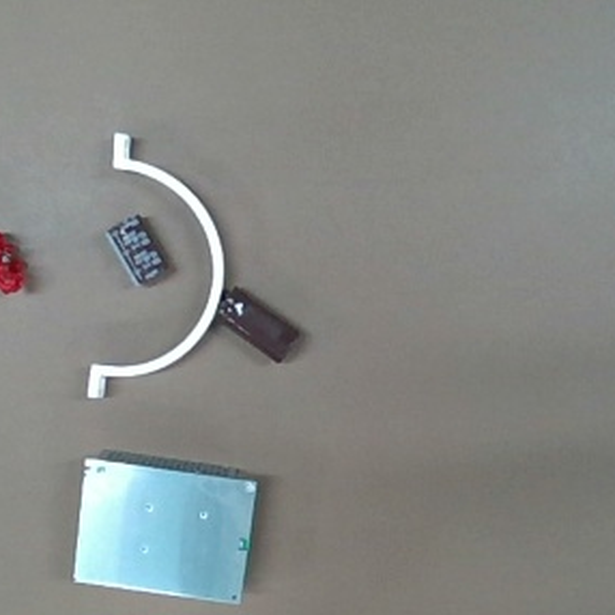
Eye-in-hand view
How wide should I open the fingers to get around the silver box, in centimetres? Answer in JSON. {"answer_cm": 13.0}
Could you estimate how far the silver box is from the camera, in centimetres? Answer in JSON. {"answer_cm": 63.0}
